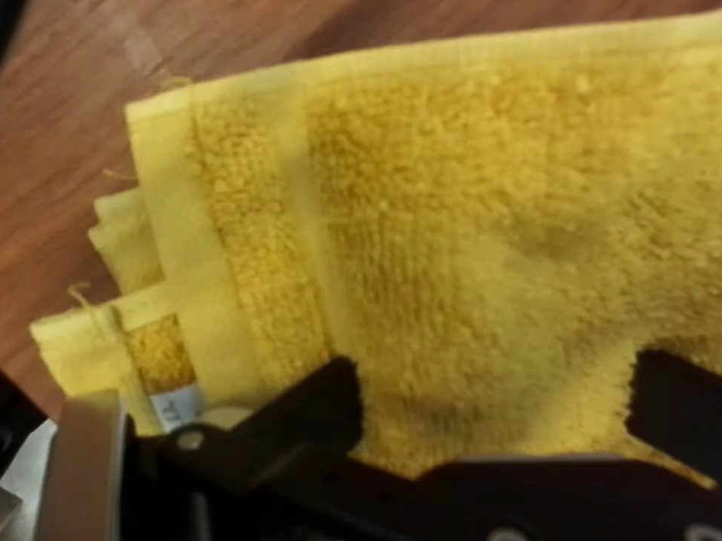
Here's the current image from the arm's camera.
the point at [646, 379] depth estimate ... 0.139 meters
range to the point at [721, 447] ... 0.088 meters
Euclidean distance the point at [585, 506] to the point at [270, 378] ... 0.083 meters
the point at [238, 152] distance from lens ... 0.128 meters
the point at [270, 378] range from camera ... 0.143 meters
the point at [306, 316] behind the point at [585, 506] (depth) ... 0.056 meters
the point at [447, 241] camera depth ... 0.125 meters
